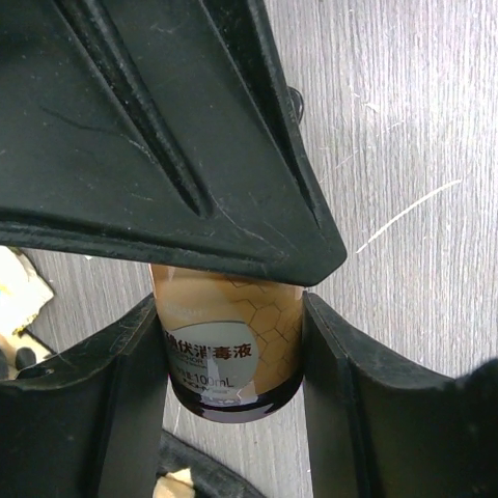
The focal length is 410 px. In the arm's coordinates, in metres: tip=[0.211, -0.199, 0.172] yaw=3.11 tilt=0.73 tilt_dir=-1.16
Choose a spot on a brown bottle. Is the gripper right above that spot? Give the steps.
Brown bottle: pixel (231, 329)
Where the gripper would land: (233, 297)
Gap right in the image ≈ 0.017 m
Gap up in the image ≈ 0.008 m, ignoring height (the point only appears below the landing spot because of the viewpoint)
Image right, in the arm's axes = (cos(yaw), sin(yaw)) = (cos(3.11), sin(3.11)) = (-1.000, 0.032)
Image up, in the arm's axes = (-sin(yaw), cos(yaw)) = (-0.032, -1.000)
Move = gap right * image right + gap up * image up = 0.017 * (-1.000, 0.032) + 0.008 * (-0.032, -1.000) = (-0.017, -0.007) m
Goal = tip + move = (0.211, -0.199) + (-0.017, -0.007) = (0.194, -0.206) m
Distance to move = sqrt((-0.017)^2 + (-0.007)^2) = 0.018 m
Lined up (within 0.02 m)? 0.018 < 0.02, so yes
